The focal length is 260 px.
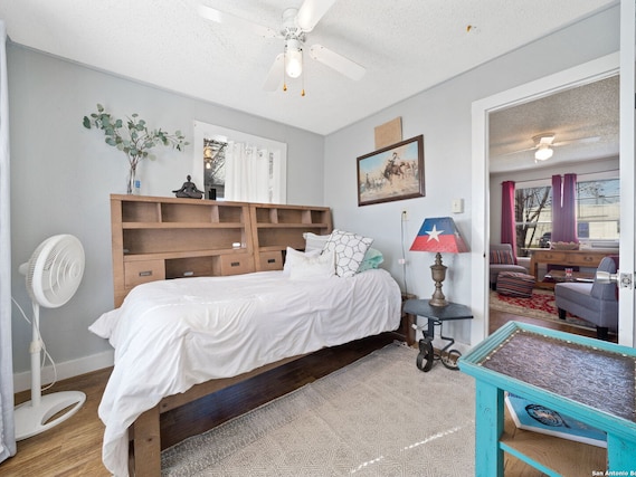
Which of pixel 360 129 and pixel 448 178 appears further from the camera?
pixel 360 129

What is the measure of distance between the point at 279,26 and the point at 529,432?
2323mm

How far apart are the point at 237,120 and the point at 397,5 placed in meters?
1.96

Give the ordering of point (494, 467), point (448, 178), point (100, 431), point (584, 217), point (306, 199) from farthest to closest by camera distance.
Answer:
point (584, 217) > point (306, 199) > point (448, 178) > point (100, 431) > point (494, 467)

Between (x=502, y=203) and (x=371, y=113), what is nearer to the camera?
(x=371, y=113)

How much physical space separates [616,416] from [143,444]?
1613 millimetres

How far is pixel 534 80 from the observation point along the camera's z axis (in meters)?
1.80

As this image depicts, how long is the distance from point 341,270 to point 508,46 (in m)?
2.13

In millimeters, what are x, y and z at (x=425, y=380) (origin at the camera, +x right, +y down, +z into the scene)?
(799, 1049, 1869)

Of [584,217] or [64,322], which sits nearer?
[64,322]

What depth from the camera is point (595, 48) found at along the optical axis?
61.1 inches

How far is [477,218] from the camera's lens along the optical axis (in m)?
2.10

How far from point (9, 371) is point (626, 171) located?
119 inches

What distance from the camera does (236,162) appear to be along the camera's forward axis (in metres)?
2.93

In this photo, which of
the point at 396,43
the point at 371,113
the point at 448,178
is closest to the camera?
the point at 396,43

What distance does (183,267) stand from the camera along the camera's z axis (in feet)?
8.55

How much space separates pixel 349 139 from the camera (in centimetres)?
330

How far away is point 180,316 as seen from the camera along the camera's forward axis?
4.23 ft

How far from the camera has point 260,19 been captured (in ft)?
5.42

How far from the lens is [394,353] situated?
7.60ft

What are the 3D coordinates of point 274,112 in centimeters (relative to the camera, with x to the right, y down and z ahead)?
(-48, -143, 293)

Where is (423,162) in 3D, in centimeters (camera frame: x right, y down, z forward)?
(105, -75, 250)

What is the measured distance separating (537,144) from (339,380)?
4.47 m
